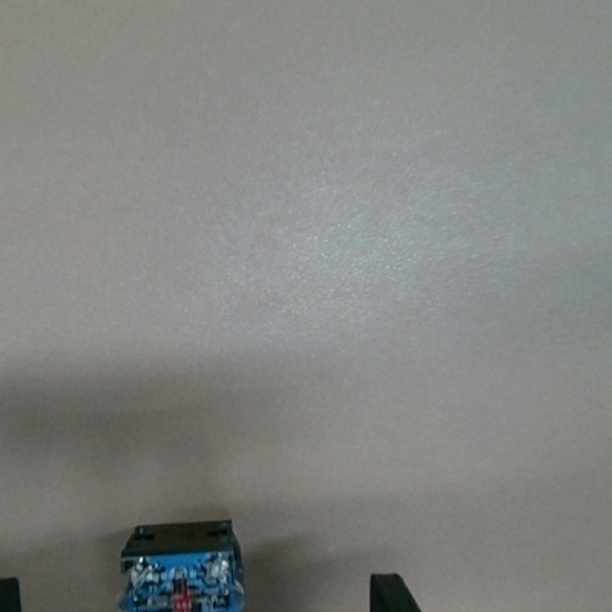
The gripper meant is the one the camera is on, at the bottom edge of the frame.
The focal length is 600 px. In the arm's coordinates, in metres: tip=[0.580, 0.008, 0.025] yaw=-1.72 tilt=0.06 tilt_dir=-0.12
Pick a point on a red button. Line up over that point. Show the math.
Red button: pixel (183, 602)
Where the gripper would land: (197, 575)
Error right in the image ≈ -0.004 m
Error up in the image ≈ -0.008 m
Image right, in the arm's axes = (cos(yaw), sin(yaw)) = (cos(-1.72), sin(-1.72)) = (-0.149, -0.989)
Image up, in the arm's axes = (-sin(yaw), cos(yaw)) = (0.989, -0.149)
Move = error right × image right + error up × image up = -0.004 × (-0.149, -0.989) + (-0.008) × (0.989, -0.149) = (-0.007, 0.005) m
Goal = tip + move = (0.580, 0.008) + (-0.007, 0.005) = (0.573, 0.013) m
Distance to move = √((-0.007)² + 0.005²) = 0.009 m
Lined up before moving (within 0.02 m)? 0.009 < 0.02, so yes
